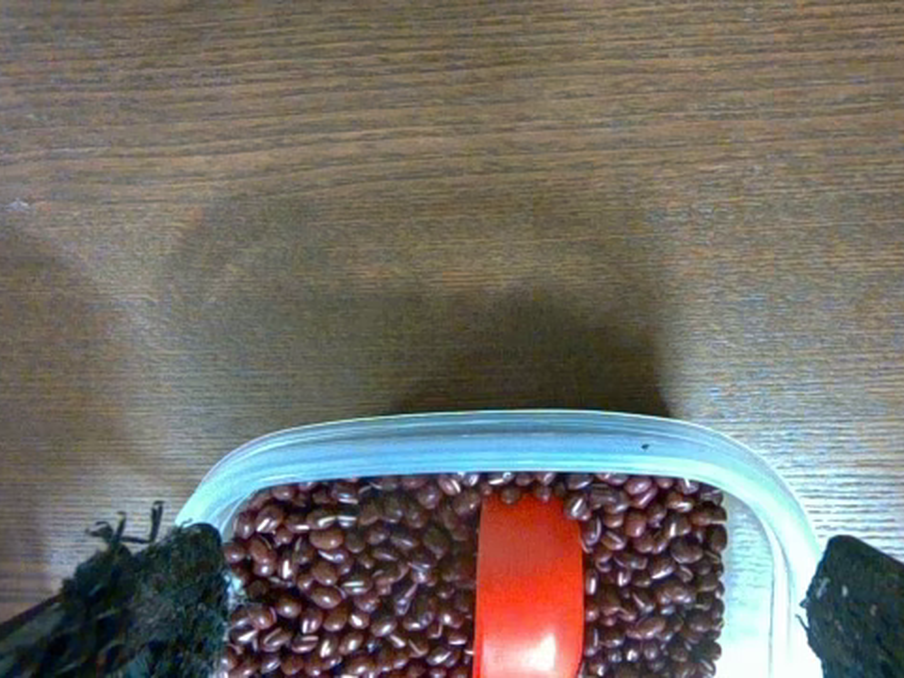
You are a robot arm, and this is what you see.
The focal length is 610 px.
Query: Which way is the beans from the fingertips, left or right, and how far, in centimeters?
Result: left by 4.8
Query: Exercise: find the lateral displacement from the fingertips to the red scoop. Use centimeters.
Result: right by 0.1
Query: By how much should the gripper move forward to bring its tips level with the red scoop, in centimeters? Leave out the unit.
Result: 5.0
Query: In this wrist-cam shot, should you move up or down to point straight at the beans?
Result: down
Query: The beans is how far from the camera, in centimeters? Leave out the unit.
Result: 16.3
